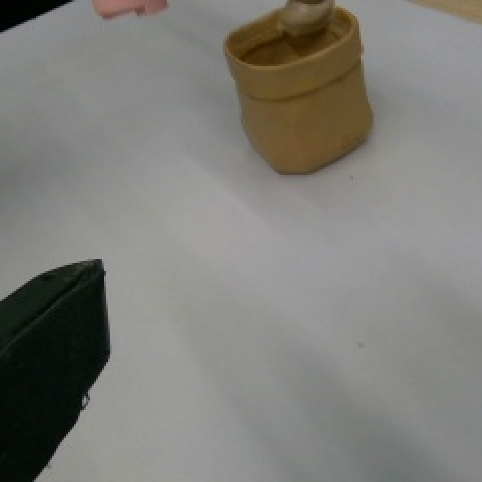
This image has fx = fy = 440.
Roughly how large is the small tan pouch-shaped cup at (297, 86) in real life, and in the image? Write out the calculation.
True span ~ 8.6 cm
Edge pixels: (291, 37), (310, 172)
Span in the image = sqrt((310 - 291)**2 + (172 - 37)**2) = 136 px
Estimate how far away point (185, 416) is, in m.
0.20
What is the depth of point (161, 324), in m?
0.23
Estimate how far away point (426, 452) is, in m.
0.17
